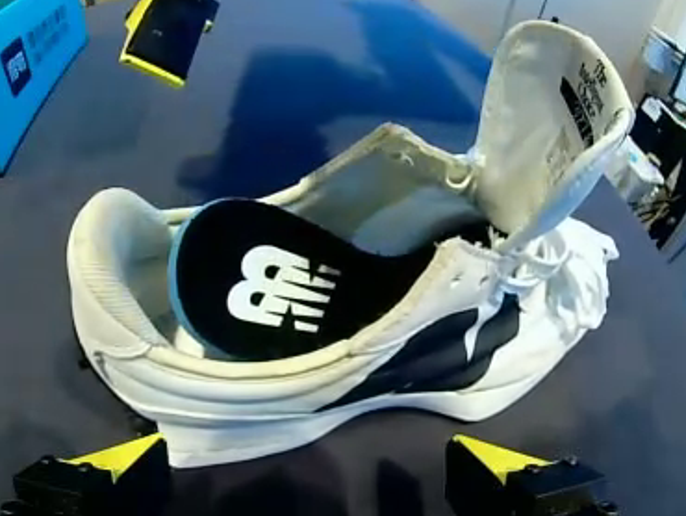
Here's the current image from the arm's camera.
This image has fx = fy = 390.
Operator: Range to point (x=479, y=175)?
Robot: 15.5cm.
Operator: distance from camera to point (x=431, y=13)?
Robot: 69.5cm.
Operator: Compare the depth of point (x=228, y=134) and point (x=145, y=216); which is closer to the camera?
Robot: Point (x=145, y=216).
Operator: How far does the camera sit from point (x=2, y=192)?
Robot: 24.6cm.
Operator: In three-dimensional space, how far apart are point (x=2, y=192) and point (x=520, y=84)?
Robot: 38.1cm.
